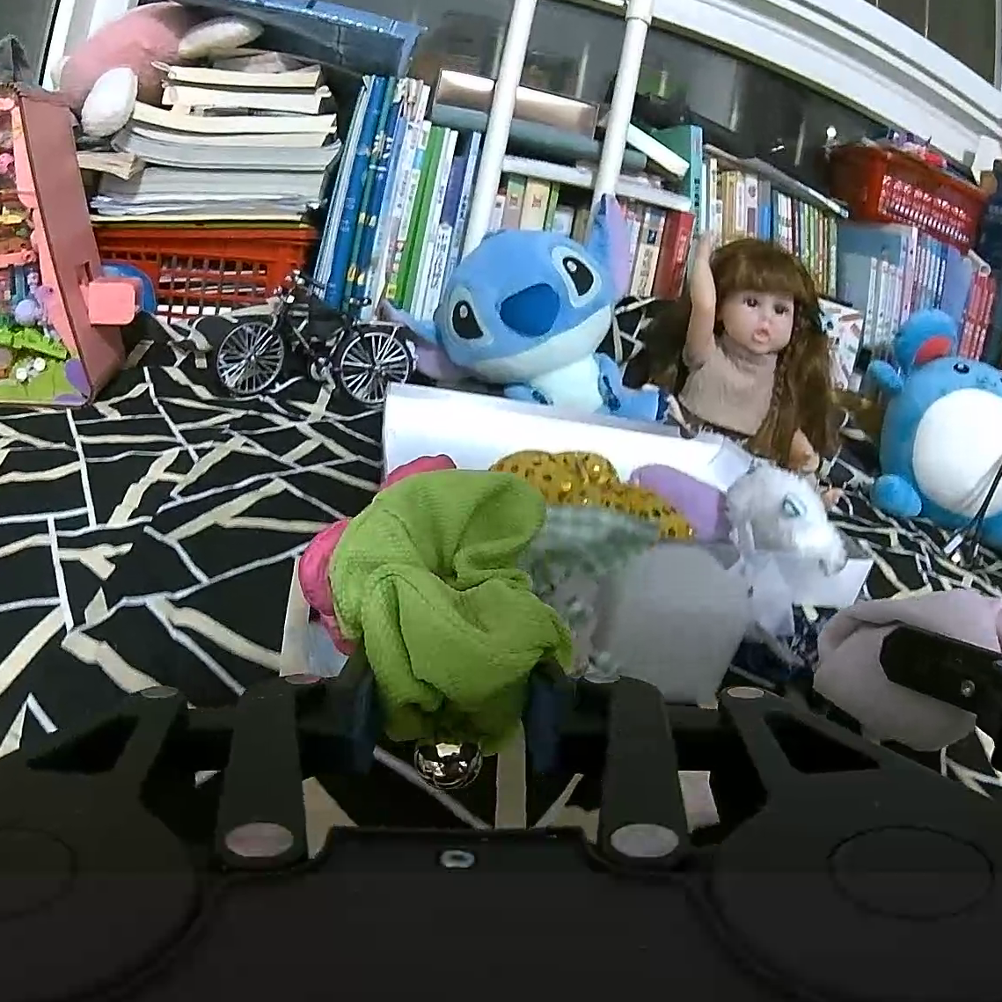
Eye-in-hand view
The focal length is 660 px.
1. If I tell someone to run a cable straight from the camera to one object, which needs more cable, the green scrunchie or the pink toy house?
the pink toy house
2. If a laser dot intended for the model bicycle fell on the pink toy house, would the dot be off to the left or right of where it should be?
left
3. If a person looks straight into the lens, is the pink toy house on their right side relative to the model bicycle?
yes
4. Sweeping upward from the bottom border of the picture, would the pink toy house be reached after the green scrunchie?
yes
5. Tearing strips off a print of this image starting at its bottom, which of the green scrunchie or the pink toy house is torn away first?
the green scrunchie
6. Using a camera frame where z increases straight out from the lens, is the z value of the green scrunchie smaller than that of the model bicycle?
yes
